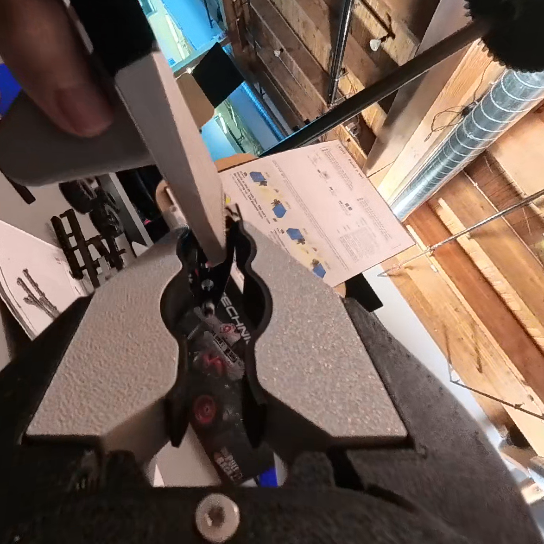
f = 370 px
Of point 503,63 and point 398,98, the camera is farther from point 398,98.
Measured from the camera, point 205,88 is 2.1m away.
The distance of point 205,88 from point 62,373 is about 2.3m.
